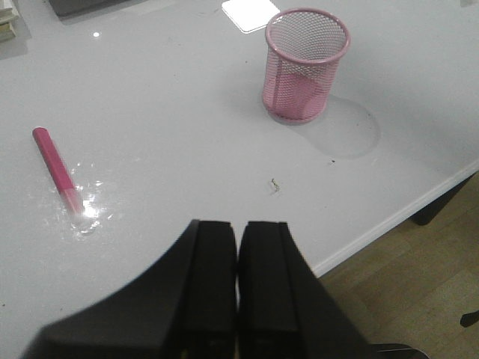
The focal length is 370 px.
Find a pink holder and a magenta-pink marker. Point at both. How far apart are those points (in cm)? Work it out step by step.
Pink holder: pixel (307, 63), depth ≈ 36.2 cm
Magenta-pink marker: pixel (57, 170), depth ≈ 39.1 cm
Gap in the image plane ≈ 28.0 cm
Depth gap = 39.1 − 36.2 = 2.9 cm
Distance = √(gap in the image plane² + depth gap²) = √(28.0² + 2.9²) = 28.1 cm
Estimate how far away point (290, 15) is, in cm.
40.7
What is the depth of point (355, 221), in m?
0.382
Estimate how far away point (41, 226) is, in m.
0.369
